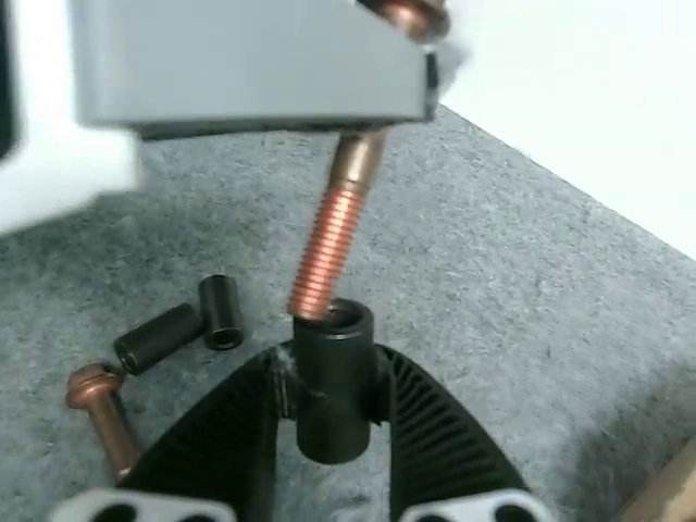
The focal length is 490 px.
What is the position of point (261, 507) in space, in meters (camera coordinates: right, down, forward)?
(-0.017, 0.041, 0.082)

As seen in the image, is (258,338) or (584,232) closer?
(258,338)

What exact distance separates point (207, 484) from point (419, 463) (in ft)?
0.118

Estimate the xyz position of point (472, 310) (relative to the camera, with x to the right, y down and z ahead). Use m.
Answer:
(0.066, 0.029, 0.292)

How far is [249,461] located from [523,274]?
0.917 ft

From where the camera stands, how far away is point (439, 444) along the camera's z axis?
0.298ft

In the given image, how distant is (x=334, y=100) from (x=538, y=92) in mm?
421

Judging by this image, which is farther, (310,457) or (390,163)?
(390,163)

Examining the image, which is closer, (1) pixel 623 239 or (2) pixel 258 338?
(2) pixel 258 338

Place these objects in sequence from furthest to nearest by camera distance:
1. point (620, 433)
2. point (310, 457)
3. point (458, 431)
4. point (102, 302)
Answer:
1. point (620, 433)
2. point (102, 302)
3. point (310, 457)
4. point (458, 431)

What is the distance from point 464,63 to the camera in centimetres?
46.7

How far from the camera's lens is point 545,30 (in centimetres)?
41.3

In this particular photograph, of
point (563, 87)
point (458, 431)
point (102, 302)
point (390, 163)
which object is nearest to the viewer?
point (458, 431)

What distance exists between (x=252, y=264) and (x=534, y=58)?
0.317 metres

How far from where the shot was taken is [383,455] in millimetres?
212

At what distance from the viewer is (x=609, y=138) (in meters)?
0.415

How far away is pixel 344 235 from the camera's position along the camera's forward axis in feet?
0.339

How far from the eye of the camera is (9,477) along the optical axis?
17.0cm

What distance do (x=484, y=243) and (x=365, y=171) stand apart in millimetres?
258

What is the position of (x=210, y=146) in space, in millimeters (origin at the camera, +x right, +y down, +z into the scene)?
(-103, -79, 338)

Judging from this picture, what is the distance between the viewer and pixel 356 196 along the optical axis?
0.340ft

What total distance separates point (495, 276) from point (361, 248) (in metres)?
0.091

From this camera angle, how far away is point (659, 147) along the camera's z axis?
1.294 feet
